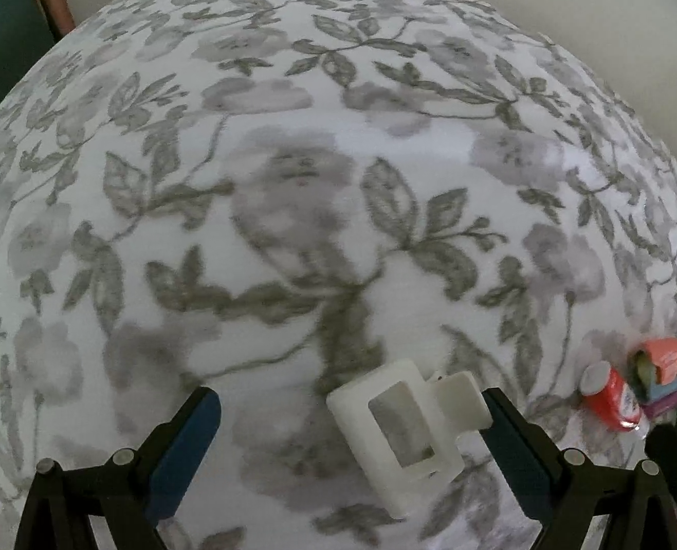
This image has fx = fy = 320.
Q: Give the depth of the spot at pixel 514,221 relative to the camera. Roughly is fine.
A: 15 cm.
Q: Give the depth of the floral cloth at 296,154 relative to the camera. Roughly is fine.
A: 15 cm.
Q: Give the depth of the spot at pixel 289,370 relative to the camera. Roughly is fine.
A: 12 cm.
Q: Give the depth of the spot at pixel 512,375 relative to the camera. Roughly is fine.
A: 13 cm.
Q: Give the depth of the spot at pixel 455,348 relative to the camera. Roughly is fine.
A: 13 cm.
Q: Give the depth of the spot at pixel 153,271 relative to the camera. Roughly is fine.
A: 13 cm.
